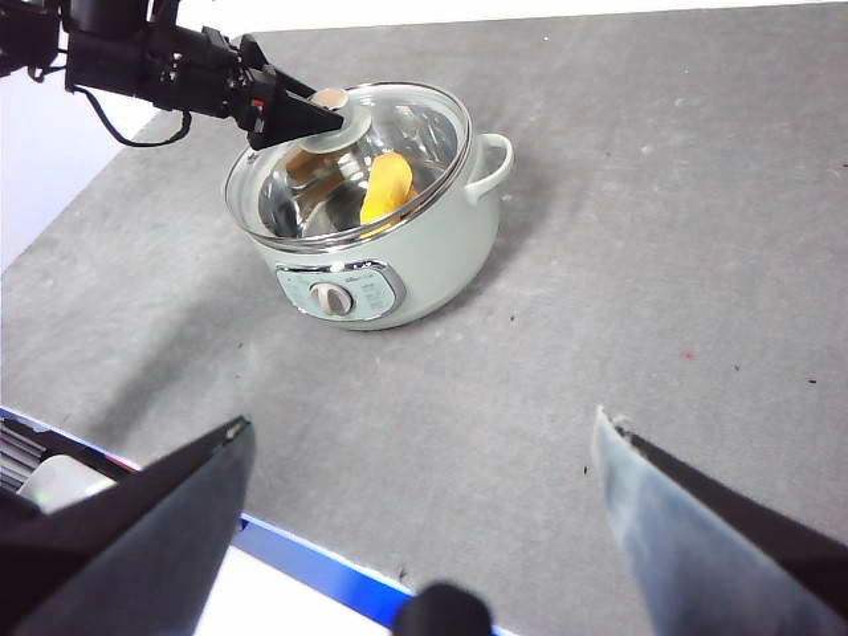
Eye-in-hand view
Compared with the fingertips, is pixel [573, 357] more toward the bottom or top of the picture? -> Top
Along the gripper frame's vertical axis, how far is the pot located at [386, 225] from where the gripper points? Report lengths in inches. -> 1.4 inches down
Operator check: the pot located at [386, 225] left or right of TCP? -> Left
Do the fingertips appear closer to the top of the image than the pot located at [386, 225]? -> No
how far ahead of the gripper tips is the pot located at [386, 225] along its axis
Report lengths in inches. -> 14.8 inches
